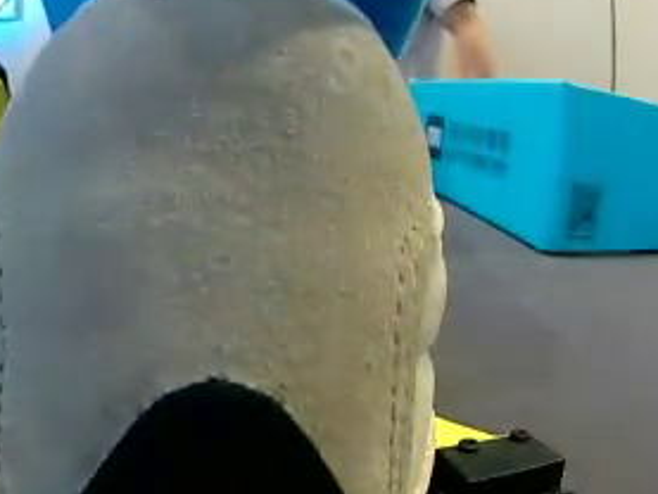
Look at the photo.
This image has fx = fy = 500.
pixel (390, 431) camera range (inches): 3
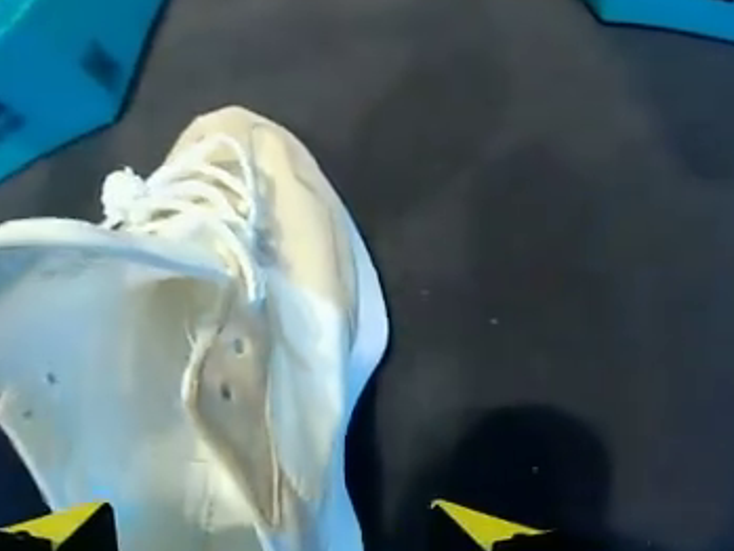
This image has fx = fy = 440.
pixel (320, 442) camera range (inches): 5
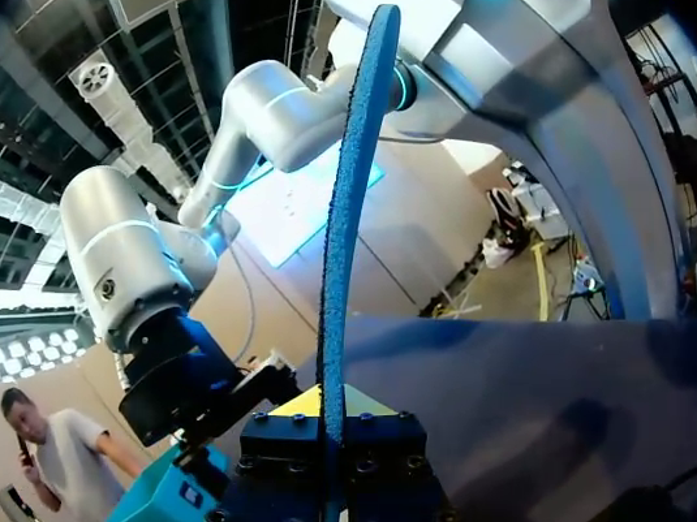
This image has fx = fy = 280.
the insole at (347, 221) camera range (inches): 3
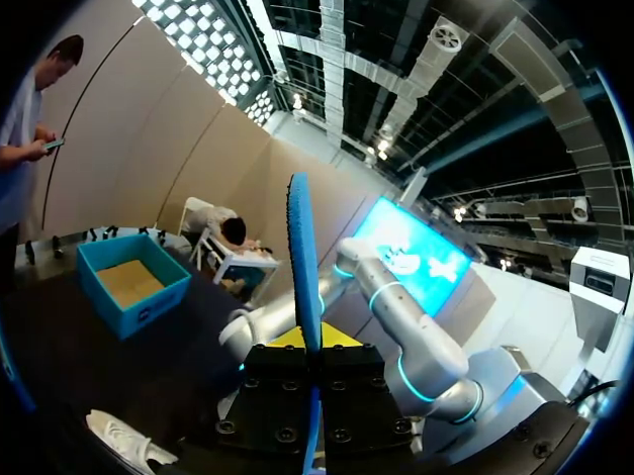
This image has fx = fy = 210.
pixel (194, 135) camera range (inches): 74
